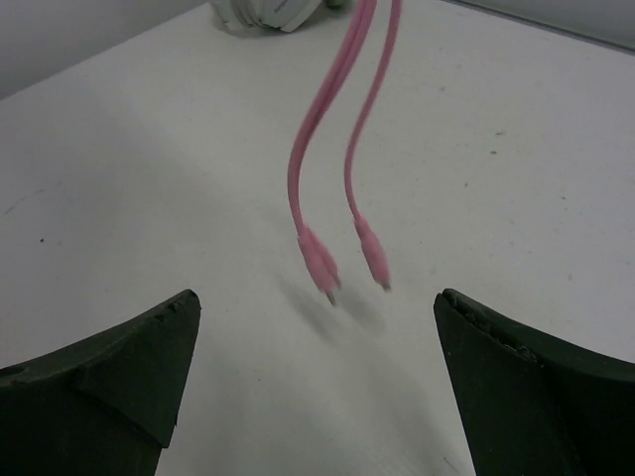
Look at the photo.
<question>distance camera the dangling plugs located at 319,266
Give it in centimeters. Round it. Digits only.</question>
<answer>29</answer>
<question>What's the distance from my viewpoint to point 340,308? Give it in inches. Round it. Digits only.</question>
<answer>11</answer>
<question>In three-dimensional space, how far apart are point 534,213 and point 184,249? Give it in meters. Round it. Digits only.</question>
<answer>0.28</answer>
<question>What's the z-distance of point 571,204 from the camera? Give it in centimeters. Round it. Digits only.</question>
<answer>30</answer>
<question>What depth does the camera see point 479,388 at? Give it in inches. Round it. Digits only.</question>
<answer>4</answer>
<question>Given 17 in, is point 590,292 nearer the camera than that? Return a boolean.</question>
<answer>true</answer>
